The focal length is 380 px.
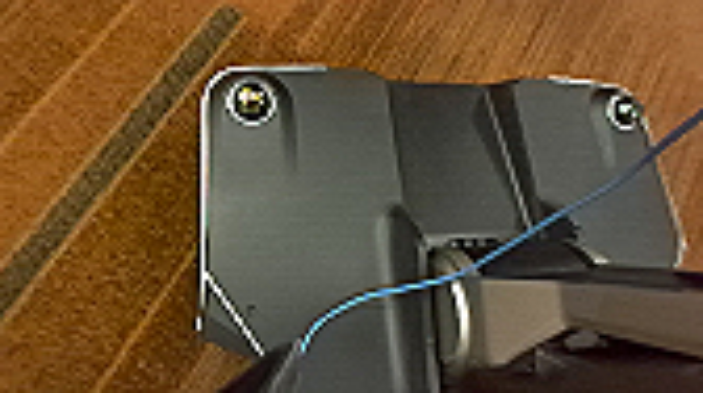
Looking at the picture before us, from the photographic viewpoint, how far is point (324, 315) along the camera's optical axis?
0.41 metres

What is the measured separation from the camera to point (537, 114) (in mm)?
529

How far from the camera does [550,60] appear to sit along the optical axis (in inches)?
36.42

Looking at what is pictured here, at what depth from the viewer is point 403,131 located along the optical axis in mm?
519

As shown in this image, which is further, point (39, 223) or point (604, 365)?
point (39, 223)

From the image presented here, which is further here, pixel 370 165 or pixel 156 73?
pixel 156 73

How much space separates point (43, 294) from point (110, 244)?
0.12 m

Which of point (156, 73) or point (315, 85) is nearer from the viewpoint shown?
point (315, 85)

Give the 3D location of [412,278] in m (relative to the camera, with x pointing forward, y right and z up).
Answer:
(0.429, 0.069, -0.092)

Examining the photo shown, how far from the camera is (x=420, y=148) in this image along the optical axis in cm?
51.7

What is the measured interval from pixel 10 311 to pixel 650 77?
1.35 meters

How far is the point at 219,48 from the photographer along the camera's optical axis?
0.74 m

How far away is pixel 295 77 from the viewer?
0.46m

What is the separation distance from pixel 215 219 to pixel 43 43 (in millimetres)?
556

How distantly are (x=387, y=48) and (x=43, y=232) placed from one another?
0.73 m

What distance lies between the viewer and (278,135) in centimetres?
44.4

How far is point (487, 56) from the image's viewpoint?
880 millimetres

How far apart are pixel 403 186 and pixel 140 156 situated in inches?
19.36

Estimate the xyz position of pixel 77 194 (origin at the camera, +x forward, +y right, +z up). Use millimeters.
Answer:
(651, -470, 4)

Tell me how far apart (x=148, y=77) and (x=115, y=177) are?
195 mm

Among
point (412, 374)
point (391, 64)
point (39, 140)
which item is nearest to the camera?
point (412, 374)

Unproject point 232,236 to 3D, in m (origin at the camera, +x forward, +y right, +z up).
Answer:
(0.421, -0.132, -0.044)

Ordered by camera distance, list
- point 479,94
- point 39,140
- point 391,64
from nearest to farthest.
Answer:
point 479,94, point 39,140, point 391,64
